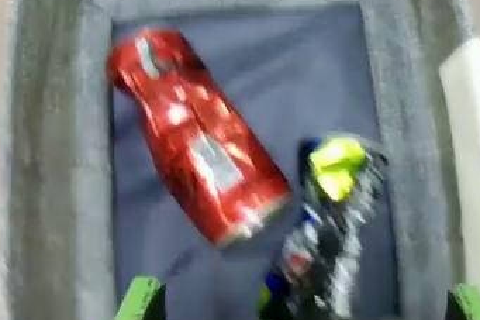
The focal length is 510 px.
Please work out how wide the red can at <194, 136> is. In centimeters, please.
around 5.0 cm
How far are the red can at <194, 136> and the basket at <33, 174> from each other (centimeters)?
around 8.3 cm
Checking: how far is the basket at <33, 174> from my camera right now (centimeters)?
around 23.1 cm
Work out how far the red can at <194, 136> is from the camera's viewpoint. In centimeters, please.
around 25.5 cm
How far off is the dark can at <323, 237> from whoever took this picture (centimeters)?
around 24.6 cm
